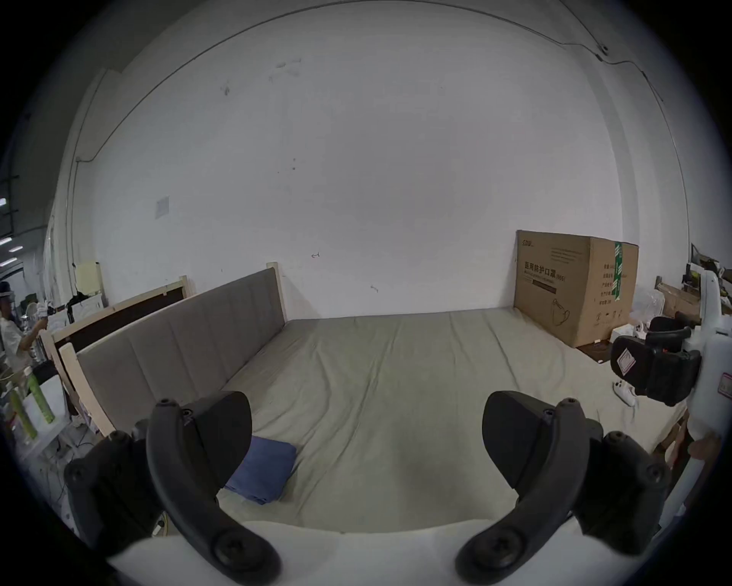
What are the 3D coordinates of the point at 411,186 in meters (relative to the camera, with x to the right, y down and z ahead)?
(0.250, -0.601, 1.102)

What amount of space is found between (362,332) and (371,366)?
30.9cm

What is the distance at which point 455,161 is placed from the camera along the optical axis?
3.392ft

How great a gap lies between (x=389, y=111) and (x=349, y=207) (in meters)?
0.656

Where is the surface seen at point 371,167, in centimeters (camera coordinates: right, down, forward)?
(2.6, -70.9, 108.7)

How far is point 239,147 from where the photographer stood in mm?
1071

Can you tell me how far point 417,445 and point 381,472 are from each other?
0.370ft

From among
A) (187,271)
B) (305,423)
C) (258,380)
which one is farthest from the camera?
(187,271)

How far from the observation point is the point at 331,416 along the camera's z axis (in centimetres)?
54.8

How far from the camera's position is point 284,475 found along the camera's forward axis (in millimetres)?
348

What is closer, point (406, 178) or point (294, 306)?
point (406, 178)

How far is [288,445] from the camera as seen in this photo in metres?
0.441

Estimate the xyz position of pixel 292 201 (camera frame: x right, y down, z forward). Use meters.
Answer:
(-0.434, -0.546, 1.162)

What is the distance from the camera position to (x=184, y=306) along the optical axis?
0.544 metres

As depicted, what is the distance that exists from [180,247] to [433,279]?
6.188 feet

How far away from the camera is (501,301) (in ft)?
4.065

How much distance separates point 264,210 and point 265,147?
0.424m

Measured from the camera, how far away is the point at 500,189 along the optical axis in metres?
1.051

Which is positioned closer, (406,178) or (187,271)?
(406,178)

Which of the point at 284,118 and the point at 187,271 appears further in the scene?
the point at 187,271

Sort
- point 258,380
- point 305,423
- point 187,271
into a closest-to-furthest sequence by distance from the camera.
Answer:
point 305,423, point 258,380, point 187,271

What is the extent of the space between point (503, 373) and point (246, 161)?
1.762 m

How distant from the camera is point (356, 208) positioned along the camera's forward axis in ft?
3.800
